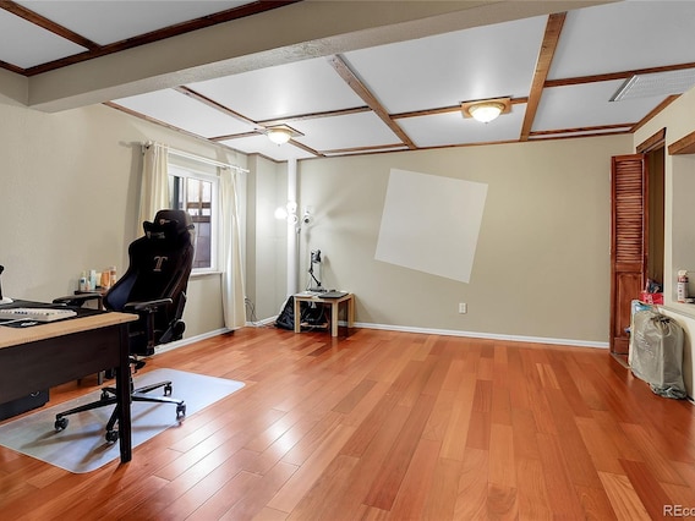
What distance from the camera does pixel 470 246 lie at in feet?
15.6

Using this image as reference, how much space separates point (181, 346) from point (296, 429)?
247cm

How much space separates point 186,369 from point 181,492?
1874 mm

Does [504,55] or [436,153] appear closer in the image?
[504,55]

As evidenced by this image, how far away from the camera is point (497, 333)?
464 centimetres

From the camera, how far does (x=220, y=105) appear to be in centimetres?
338

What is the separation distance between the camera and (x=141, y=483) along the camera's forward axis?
6.04ft

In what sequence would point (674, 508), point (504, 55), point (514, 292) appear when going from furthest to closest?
1. point (514, 292)
2. point (504, 55)
3. point (674, 508)

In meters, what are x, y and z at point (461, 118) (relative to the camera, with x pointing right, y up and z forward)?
(1.17, 1.45, 3.68)

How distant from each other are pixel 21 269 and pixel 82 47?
1.76 meters

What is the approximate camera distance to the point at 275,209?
5793 millimetres

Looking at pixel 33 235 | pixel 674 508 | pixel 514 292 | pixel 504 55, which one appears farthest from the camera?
pixel 514 292

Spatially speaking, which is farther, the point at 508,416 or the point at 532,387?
the point at 532,387

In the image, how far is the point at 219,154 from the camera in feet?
15.8

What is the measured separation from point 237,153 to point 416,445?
4415mm

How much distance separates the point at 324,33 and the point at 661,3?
1.79 m

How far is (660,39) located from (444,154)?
8.77 feet

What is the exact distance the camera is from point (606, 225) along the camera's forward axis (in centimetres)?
422

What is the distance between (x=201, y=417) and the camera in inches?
101

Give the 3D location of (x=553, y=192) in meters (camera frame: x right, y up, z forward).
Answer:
(2.52, 0.83, 4.40)

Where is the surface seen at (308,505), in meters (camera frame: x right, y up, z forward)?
(-0.18, -1.14, 1.68)

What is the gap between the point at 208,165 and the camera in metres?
4.68

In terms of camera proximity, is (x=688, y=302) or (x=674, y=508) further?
(x=688, y=302)
